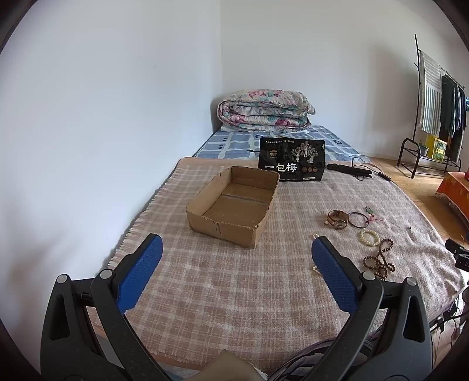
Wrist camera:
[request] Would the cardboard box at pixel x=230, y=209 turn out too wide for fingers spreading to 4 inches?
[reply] yep
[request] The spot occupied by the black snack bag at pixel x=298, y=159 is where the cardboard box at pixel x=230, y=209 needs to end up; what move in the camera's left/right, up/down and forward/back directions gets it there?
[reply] right 9.1 inches; up 6.1 inches; forward 4.4 inches
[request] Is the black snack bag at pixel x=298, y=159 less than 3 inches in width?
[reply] nope
